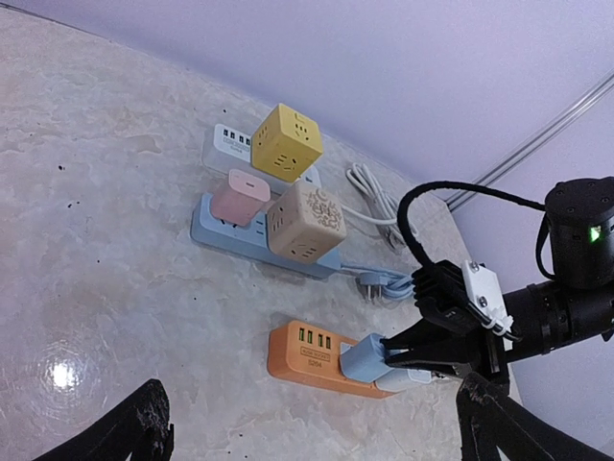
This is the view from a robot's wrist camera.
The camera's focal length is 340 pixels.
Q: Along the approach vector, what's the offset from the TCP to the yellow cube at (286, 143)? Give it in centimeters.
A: 29.8
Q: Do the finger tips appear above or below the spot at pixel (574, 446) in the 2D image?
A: above
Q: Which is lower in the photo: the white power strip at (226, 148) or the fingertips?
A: the fingertips
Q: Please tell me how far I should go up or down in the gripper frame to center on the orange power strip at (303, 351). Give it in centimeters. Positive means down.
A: 13.2
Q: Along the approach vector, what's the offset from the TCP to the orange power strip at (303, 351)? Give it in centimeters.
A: 14.8
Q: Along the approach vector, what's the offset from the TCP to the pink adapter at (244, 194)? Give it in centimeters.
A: 21.3
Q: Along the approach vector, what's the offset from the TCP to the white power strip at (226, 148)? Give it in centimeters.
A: 31.2
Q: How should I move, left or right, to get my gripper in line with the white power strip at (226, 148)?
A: left
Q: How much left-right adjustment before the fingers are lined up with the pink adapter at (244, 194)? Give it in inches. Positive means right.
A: -2.2
